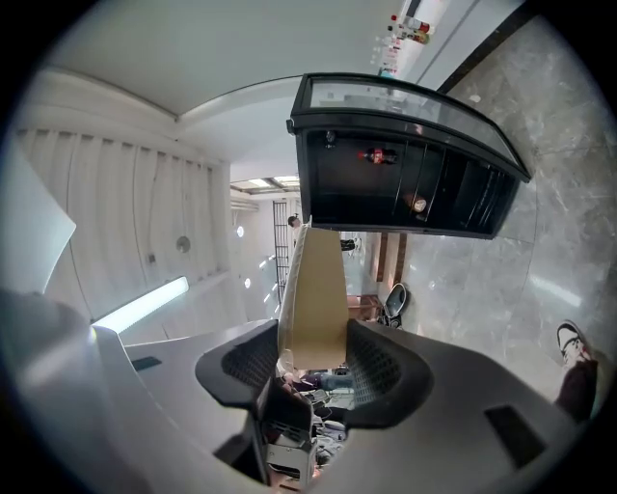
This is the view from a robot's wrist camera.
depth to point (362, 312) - 238 cm
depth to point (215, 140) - 169 cm
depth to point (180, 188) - 187 cm
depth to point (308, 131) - 42 cm
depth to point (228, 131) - 155 cm
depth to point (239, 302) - 304 cm
